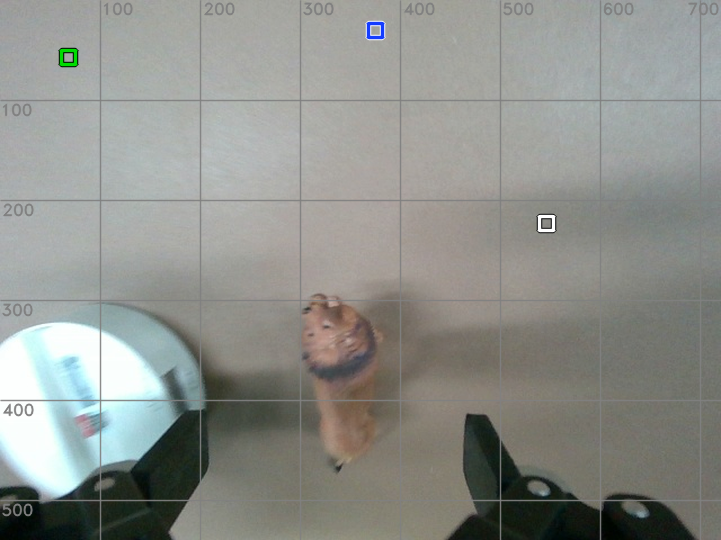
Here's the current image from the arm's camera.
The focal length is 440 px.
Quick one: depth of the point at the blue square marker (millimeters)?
about 221 millimetres
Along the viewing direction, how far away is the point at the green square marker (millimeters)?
about 240 millimetres
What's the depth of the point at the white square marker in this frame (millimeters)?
about 234 millimetres
